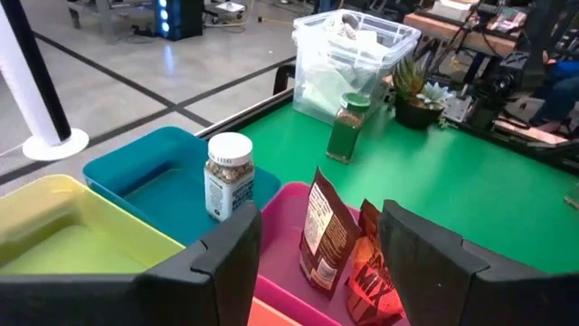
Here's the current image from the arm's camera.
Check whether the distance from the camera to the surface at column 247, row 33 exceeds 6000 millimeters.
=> no
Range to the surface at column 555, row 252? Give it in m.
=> ~0.406 meters
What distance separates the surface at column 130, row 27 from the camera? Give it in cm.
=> ~308.7 centimeters
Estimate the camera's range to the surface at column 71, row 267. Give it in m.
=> ~0.285 meters
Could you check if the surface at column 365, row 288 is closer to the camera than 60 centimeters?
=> yes
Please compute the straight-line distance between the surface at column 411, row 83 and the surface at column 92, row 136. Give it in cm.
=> ~182.9 centimeters
